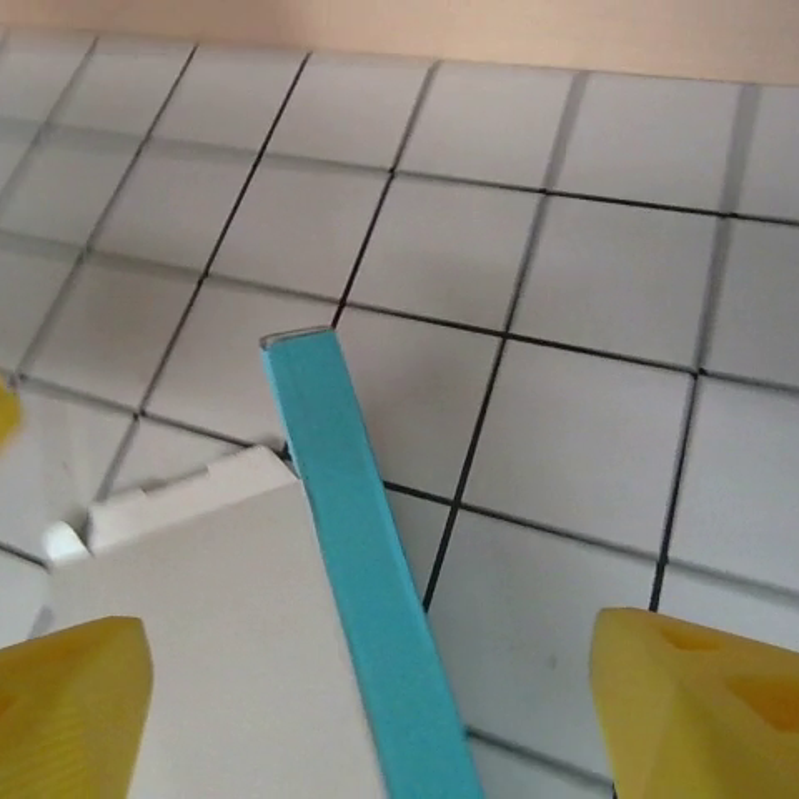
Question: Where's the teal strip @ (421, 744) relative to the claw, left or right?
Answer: Right.

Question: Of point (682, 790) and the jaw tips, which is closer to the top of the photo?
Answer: The jaw tips.

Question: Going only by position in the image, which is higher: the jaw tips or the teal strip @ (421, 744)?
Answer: The jaw tips.

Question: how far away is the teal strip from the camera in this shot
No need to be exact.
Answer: 18 centimetres.

